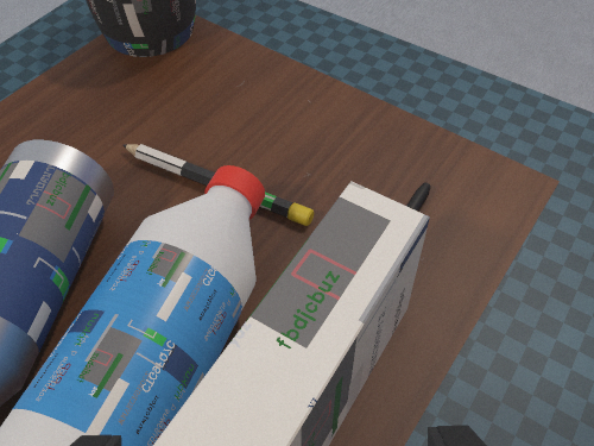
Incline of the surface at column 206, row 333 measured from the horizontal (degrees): 63
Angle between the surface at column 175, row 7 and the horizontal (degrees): 85
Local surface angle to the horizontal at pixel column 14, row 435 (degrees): 25
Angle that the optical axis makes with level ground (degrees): 53
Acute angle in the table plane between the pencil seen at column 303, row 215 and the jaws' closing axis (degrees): 27
